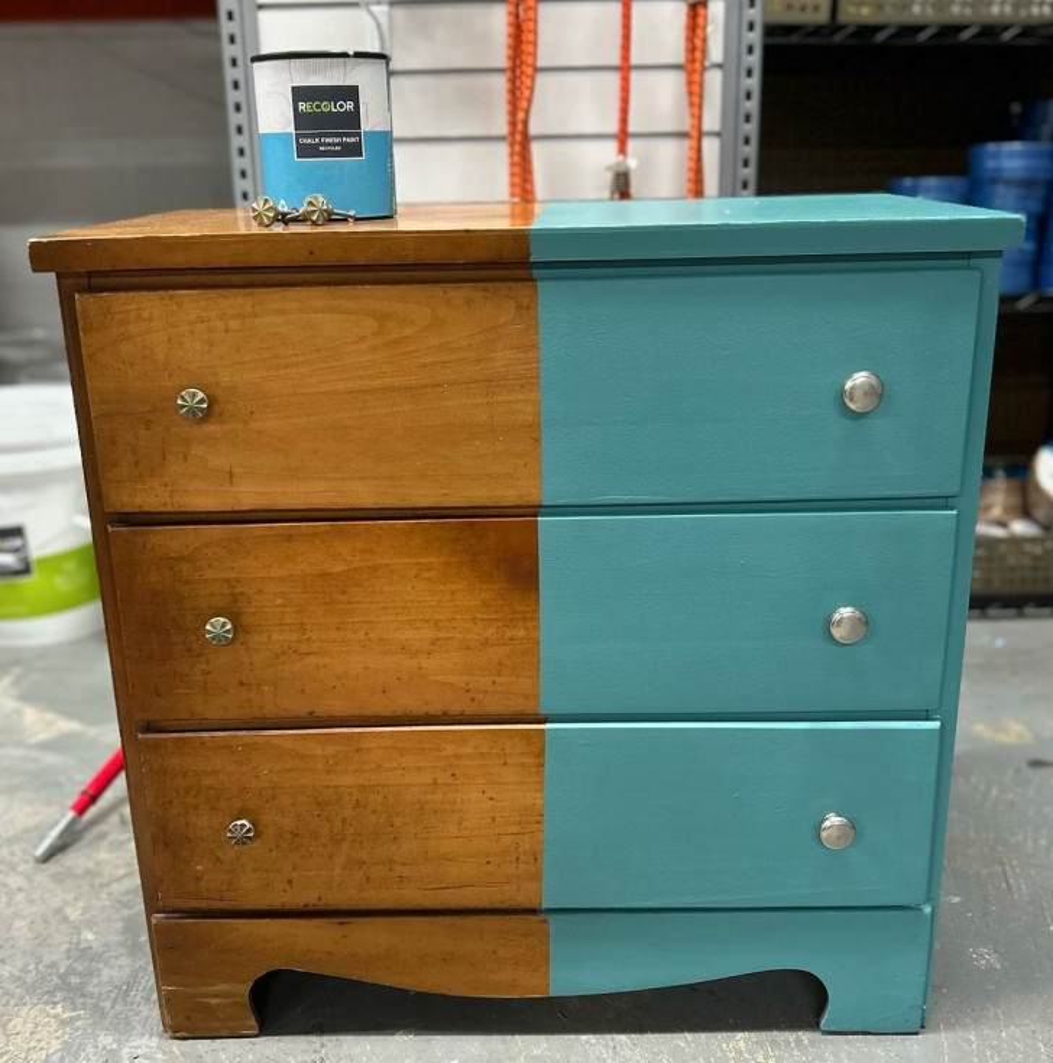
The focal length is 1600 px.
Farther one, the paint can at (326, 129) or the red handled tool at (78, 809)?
the red handled tool

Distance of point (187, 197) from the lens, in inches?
~85.8 in

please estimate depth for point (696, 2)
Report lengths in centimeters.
~153.9 cm

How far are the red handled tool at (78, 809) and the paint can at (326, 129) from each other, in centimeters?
~71.2 cm

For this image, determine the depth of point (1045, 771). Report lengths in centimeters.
~163.5 cm

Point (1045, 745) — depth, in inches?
~66.5 in

